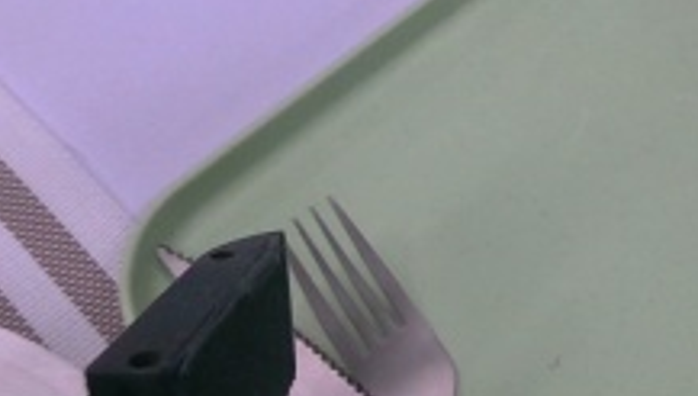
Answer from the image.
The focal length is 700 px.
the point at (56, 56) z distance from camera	0.24 meters
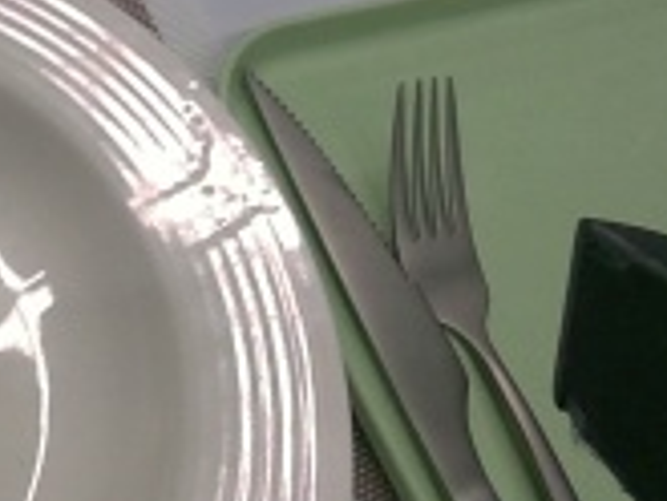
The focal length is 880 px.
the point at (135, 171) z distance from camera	0.18 meters
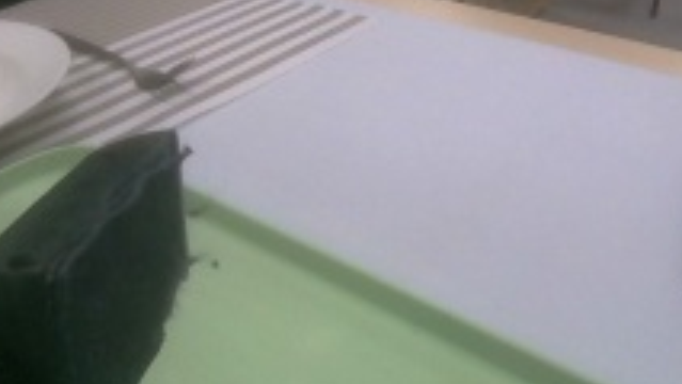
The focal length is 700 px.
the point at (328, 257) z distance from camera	0.31 meters
